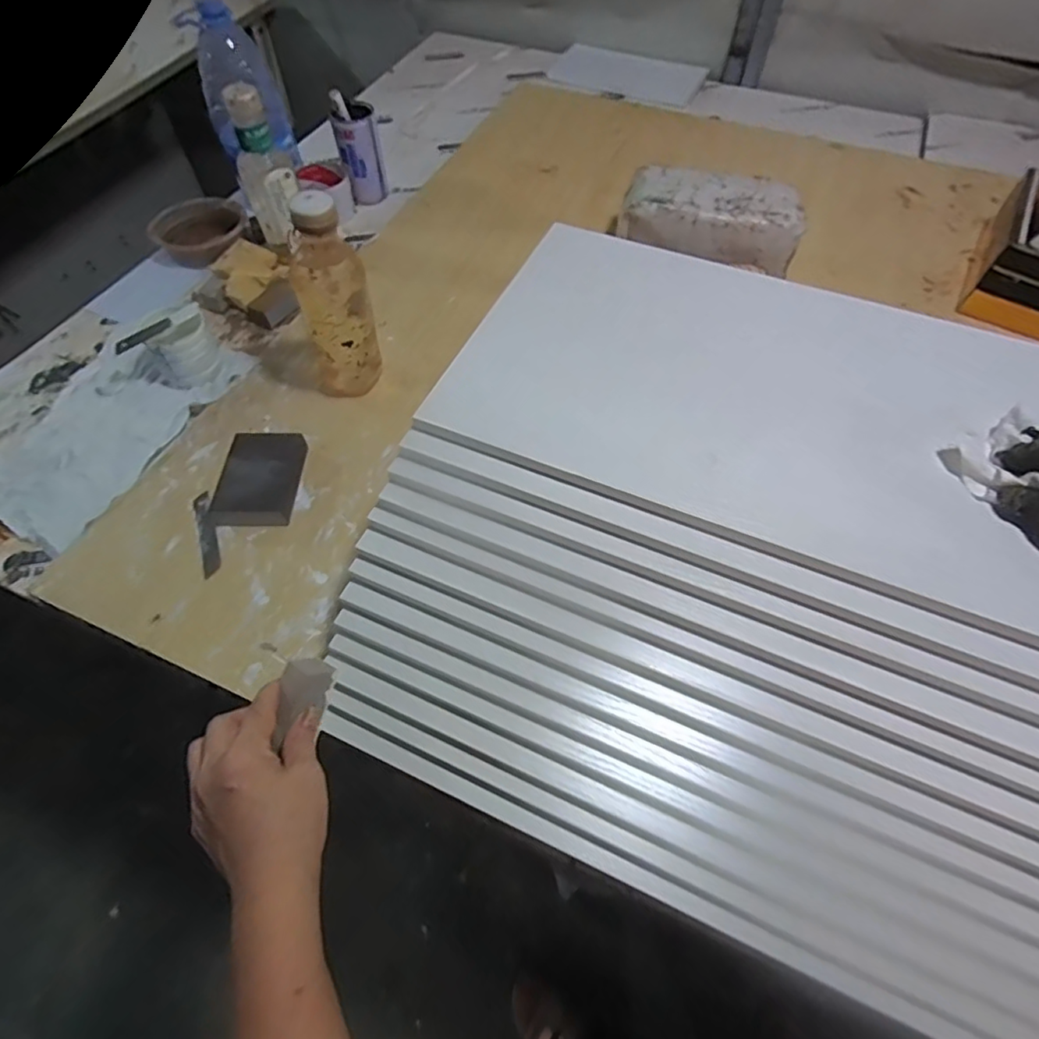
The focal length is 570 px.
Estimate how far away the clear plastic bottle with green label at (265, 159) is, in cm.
71.7
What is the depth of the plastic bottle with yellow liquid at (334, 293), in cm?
57.5
